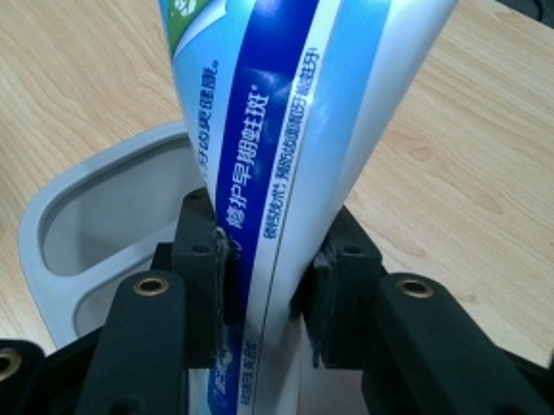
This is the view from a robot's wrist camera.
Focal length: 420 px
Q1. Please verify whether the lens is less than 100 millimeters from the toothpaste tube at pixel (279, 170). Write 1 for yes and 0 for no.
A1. 1

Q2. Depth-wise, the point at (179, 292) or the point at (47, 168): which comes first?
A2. The point at (179, 292).

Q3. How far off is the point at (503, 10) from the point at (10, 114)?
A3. Approximately 394 millimeters.

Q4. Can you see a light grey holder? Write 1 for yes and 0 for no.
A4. 1

